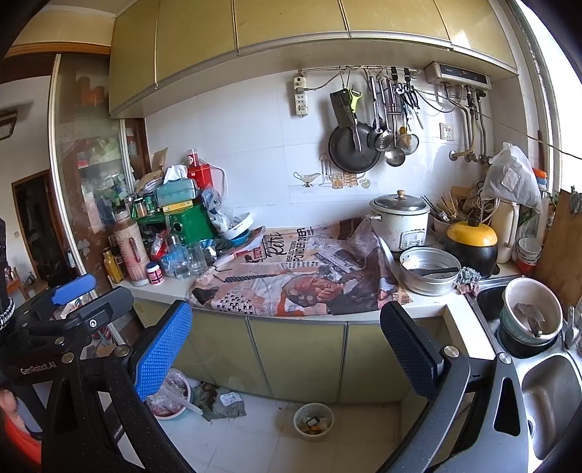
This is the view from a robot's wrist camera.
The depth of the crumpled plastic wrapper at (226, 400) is 95.6 cm.
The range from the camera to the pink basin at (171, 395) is 87.0 cm.
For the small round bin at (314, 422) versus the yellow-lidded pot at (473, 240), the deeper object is the small round bin.
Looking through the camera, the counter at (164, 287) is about 80.4 cm away.
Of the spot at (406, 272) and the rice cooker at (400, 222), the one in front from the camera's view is the spot at (406, 272).
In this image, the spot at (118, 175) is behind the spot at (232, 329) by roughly 22.9 cm.
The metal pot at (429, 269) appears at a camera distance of 64.0 cm.
